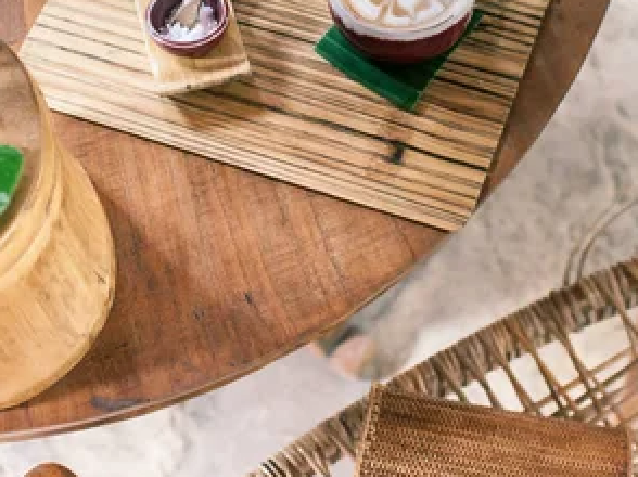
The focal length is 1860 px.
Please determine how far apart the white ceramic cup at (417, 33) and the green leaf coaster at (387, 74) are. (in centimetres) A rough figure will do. Roughly 5 cm
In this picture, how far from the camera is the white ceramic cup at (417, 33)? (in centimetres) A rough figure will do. Roughly 137 cm
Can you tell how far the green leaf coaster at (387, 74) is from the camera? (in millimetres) Roughly 1405 mm
